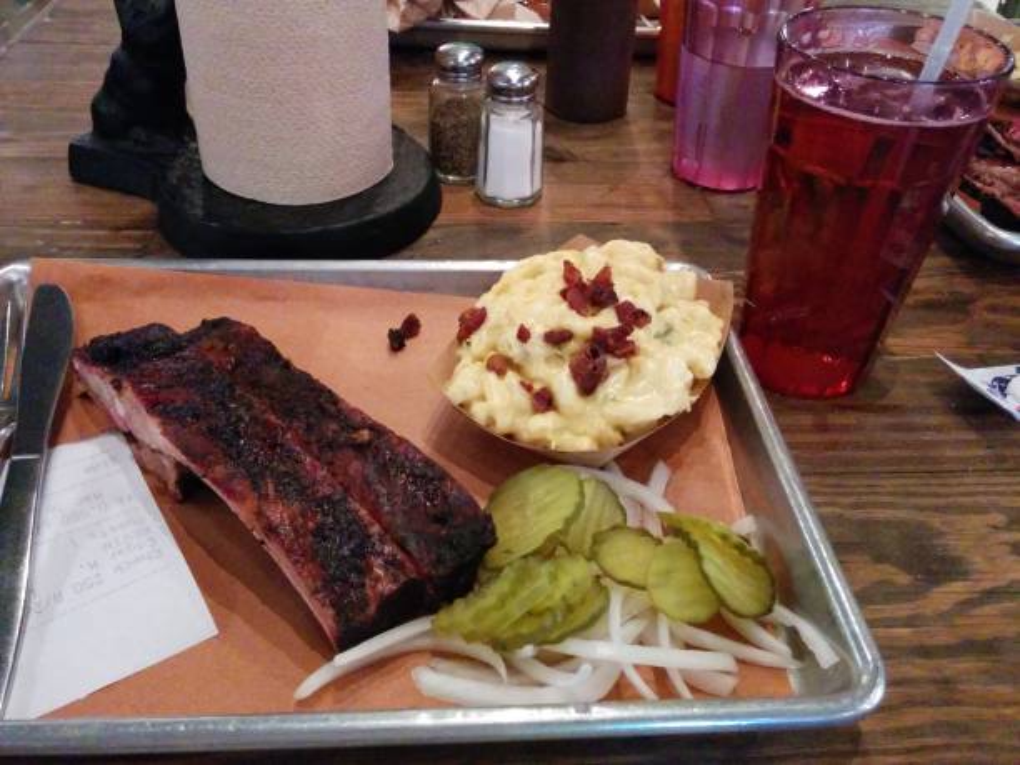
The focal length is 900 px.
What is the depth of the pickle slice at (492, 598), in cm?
30.6
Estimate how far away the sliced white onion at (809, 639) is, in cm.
31.4
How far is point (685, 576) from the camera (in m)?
0.315
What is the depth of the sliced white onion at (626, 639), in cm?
31.3
